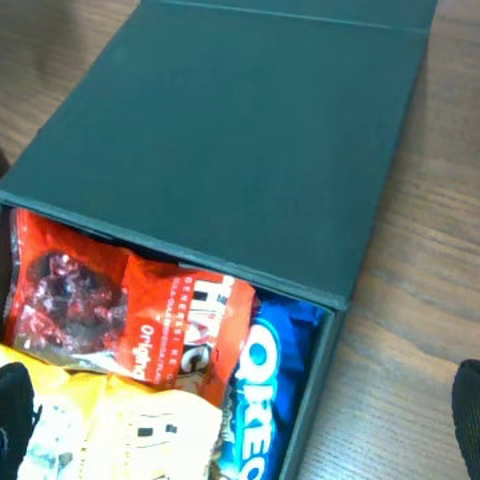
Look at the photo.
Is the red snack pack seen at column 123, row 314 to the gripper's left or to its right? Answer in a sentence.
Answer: The lateral correction needed for the red snack pack seen at column 123, row 314 is to the left.
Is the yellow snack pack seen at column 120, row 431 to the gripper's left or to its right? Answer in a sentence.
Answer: The lateral correction needed for the yellow snack pack seen at column 120, row 431 is to the left.
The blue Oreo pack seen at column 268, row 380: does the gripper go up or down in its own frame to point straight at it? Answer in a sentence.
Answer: In the gripper's frame, pointing straight at the blue Oreo pack seen at column 268, row 380 requires the gripper to move down.
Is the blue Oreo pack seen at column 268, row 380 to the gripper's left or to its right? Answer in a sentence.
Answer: The lateral correction needed for the blue Oreo pack seen at column 268, row 380 is to the right.
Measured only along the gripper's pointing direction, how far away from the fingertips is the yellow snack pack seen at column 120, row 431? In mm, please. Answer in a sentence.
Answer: Moving straight along its axis, the tool tip reaches the level of the yellow snack pack seen at column 120, row 431 after 85 millimeters.
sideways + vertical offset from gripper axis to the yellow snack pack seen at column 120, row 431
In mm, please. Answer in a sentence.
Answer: In the tool frame, pointing the fingers straight at the yellow snack pack seen at column 120, row 431 calls for a shift of 59 millimeters left and 108 millimeters down.
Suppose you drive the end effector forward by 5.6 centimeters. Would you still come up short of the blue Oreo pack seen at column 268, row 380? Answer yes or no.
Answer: Yes
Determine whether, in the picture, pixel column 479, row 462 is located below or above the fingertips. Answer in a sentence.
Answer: In the picture, pixel column 479, row 462 is below the fingertips.
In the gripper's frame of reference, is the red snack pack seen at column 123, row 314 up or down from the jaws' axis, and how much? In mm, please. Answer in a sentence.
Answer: The up/down move of the end effector in its own frame that lines it up with the red snack pack seen at column 123, row 314 is 67 millimeters down.
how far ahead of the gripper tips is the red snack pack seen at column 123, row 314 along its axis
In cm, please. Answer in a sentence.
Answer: The forward distance from the fingertips along the tool axis to the red snack pack seen at column 123, row 314 is 12.9 centimeters.
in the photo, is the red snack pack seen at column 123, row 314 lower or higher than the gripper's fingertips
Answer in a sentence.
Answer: In the photo, the red snack pack seen at column 123, row 314 appears higher than the gripper's fingertips.
